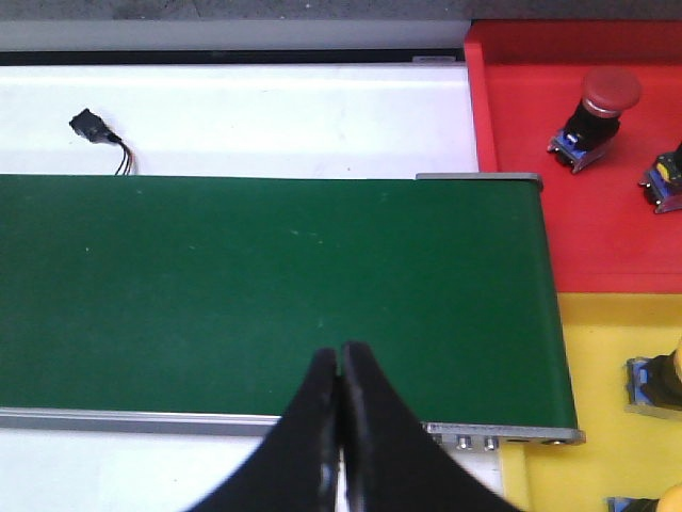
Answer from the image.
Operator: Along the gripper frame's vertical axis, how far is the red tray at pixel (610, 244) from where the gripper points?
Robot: 6.0 cm down.
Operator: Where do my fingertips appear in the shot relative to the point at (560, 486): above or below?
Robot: Above.
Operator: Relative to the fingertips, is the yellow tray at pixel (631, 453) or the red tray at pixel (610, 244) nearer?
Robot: The yellow tray.
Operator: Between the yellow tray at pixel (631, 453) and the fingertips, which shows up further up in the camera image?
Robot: The fingertips.
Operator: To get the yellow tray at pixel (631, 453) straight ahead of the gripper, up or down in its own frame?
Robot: Down.
